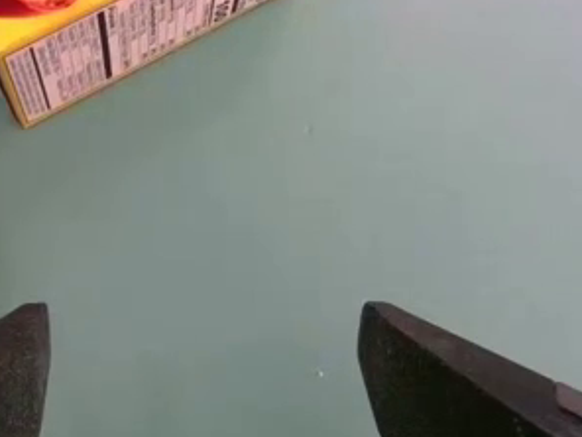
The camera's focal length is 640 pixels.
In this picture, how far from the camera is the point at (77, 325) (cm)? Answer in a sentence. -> The range from the camera to the point at (77, 325) is 18.2cm.
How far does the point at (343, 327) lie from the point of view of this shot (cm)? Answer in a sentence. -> The z-distance from the camera to the point at (343, 327) is 19.5cm.
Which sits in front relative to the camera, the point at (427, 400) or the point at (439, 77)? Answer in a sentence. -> Checking the point at (427, 400) against the point at (439, 77), the one with less depth is the point at (427, 400).
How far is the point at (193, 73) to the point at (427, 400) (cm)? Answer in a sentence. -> A straight line from the point at (193, 73) to the point at (427, 400) would be 15.9cm long.
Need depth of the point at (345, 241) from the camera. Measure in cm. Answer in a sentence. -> The distance between the lens and the point at (345, 241) is 20.6cm.
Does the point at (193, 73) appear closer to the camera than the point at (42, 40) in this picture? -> no
